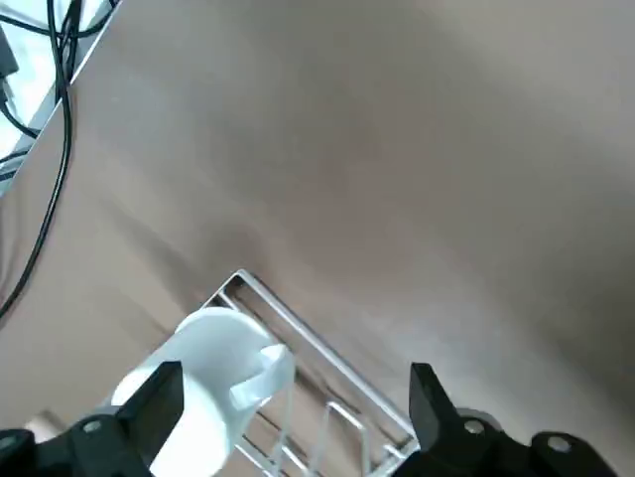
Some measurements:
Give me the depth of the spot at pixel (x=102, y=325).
The depth is 0.368 metres.

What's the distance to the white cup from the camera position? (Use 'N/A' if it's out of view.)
Close to 0.189 metres.

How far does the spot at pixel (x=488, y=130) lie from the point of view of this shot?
Roughly 0.305 metres from the viewpoint.

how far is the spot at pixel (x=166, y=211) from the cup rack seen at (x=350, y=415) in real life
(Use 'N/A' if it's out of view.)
0.251 metres or so.

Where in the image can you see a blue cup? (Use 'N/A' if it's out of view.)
N/A

